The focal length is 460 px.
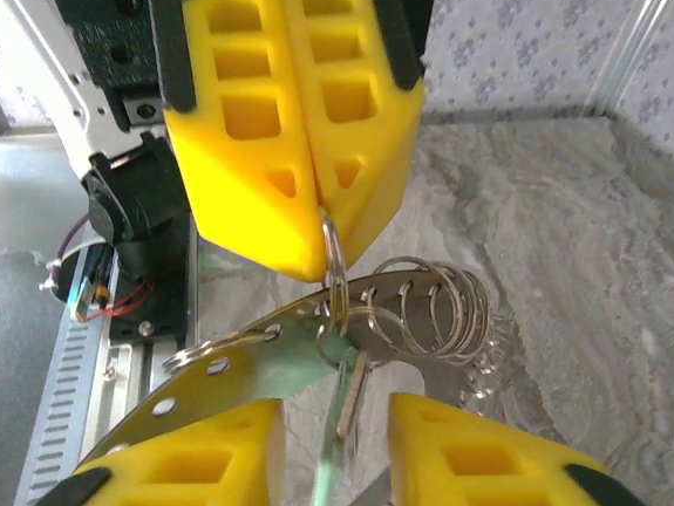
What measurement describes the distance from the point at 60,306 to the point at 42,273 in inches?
2.10

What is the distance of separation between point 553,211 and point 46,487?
2.034ft

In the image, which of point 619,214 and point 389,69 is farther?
point 619,214

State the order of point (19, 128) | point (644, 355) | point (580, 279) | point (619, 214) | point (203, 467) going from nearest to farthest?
point (203, 467) → point (644, 355) → point (580, 279) → point (619, 214) → point (19, 128)

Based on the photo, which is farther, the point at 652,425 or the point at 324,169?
the point at 652,425

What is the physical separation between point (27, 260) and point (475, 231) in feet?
1.694

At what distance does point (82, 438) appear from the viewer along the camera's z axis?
366 millimetres

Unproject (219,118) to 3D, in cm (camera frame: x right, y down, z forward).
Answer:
(-2.1, -2.4, 8.3)

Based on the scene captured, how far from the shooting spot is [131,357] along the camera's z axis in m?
0.419

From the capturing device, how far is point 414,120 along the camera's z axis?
8.9 cm

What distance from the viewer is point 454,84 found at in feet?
2.534

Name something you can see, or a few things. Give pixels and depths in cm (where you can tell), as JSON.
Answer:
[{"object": "tabletop", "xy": [565, 198], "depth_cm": 63.1}, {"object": "keyring", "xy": [332, 238]}]

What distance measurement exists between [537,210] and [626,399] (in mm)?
268

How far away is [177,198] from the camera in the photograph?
415 mm

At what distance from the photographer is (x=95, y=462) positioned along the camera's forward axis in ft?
0.221

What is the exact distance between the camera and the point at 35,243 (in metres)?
0.508

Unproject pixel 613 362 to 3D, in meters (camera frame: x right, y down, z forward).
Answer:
(0.271, 0.107, 0.449)

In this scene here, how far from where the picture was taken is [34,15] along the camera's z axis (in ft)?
1.099
